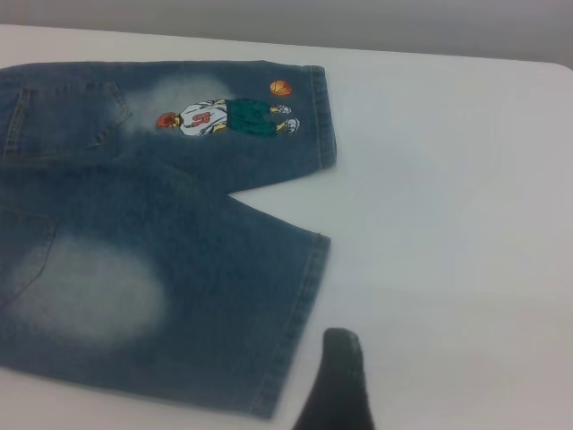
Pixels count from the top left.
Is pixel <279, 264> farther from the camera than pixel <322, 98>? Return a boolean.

False

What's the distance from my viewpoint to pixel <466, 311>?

46.9 centimeters

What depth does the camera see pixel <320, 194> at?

55.9 centimeters

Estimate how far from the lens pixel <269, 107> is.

65.2 centimeters

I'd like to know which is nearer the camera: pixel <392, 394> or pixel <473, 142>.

Pixel <392, 394>

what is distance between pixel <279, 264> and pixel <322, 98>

24.7 centimeters

